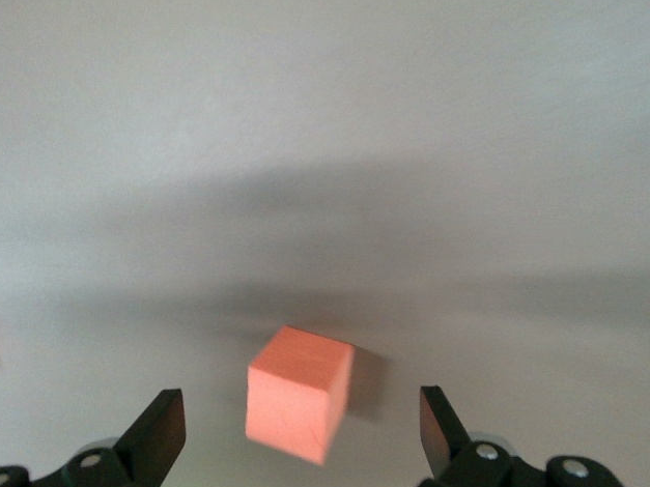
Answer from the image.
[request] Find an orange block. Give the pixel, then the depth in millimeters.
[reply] (300, 403), 256 millimetres
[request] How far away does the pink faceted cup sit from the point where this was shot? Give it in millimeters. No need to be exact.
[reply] no pink faceted cup in this image
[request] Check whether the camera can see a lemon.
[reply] no
